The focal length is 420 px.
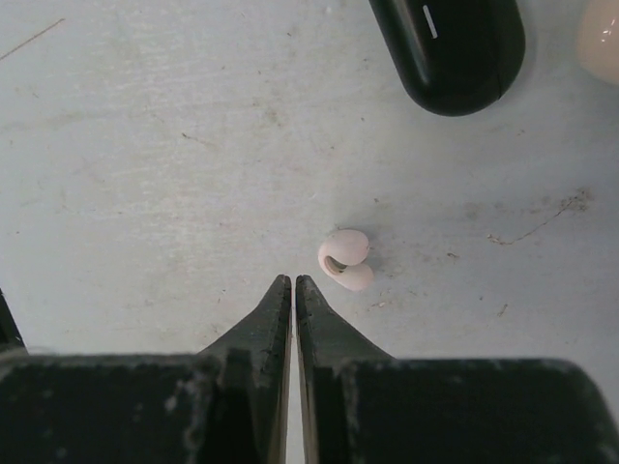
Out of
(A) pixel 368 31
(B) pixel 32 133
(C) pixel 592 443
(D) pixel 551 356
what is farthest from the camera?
(D) pixel 551 356

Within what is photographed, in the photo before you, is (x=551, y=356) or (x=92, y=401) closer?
(x=92, y=401)

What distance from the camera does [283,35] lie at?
0.493 feet

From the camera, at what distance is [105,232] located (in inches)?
7.32

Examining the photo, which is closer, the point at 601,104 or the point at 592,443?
the point at 592,443

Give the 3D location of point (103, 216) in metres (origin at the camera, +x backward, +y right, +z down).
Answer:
(-0.183, -0.093, -0.007)

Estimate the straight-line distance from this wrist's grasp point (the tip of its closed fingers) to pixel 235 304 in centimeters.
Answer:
5.9

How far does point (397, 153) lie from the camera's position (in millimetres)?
165

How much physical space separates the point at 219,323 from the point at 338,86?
12.3cm

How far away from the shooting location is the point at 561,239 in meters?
0.18

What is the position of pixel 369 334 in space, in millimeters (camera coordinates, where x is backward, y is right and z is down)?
(-201, 29, 49)

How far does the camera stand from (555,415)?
3.2 cm

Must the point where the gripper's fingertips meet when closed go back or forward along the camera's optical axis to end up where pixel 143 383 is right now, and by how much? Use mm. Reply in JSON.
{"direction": "back", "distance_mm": 116}

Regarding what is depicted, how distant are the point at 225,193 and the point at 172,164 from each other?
25 millimetres

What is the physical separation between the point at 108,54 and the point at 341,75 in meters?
0.09

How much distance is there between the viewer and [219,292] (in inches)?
7.71

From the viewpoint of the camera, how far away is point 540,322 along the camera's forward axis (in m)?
0.19

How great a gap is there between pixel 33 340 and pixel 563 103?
26.9 cm

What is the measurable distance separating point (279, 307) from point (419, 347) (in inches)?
4.67

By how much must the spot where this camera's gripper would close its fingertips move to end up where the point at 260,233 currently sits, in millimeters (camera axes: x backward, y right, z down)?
(-33, -15, -17)

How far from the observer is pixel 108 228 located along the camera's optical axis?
18.5 cm

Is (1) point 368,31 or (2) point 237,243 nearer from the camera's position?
(1) point 368,31

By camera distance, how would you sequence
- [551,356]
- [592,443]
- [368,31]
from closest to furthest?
[592,443] < [368,31] < [551,356]

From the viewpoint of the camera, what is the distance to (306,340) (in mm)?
88

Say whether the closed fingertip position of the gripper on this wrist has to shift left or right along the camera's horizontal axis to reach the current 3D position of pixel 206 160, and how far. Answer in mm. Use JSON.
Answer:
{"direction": "left", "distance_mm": 36}

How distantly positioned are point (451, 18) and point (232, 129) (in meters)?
0.09

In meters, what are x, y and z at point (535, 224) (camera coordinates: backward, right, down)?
(-0.175, 0.093, -0.003)
